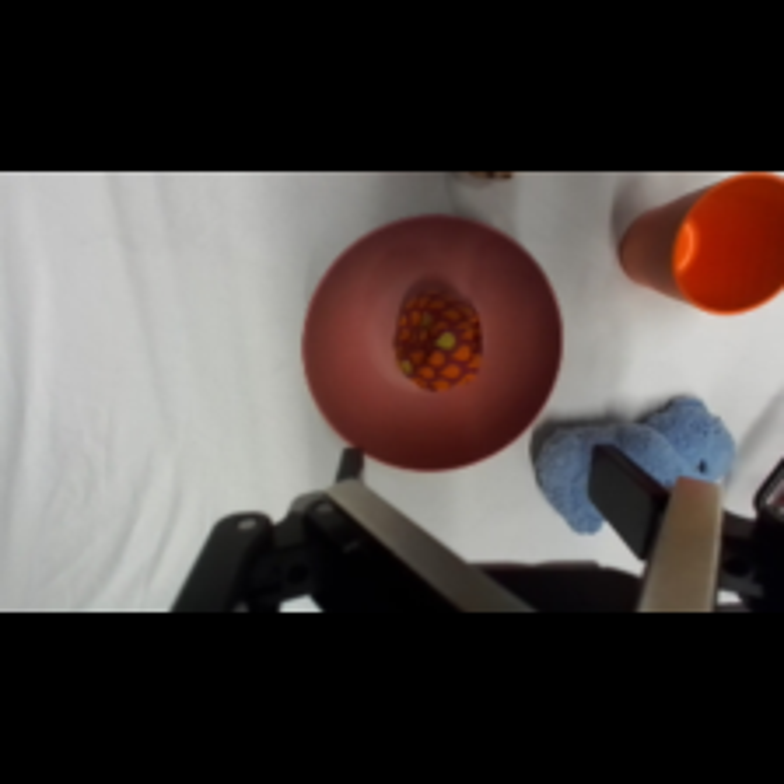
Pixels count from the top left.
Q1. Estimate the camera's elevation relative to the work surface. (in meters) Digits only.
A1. 0.333

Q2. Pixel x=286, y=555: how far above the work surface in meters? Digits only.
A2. 0.248

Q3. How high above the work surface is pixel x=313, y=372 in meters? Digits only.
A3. 0.055

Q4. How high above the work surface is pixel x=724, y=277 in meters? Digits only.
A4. 0.038

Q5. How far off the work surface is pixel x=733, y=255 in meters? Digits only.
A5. 0.035

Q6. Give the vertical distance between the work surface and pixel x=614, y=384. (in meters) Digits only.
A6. 0.000

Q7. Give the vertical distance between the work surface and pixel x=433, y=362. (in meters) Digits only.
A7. 0.045

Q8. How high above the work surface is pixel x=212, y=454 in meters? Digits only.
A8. 0.000

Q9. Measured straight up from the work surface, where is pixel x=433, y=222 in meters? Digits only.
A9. 0.053

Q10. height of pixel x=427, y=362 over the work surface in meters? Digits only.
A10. 0.044

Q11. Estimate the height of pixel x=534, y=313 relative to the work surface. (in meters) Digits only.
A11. 0.040

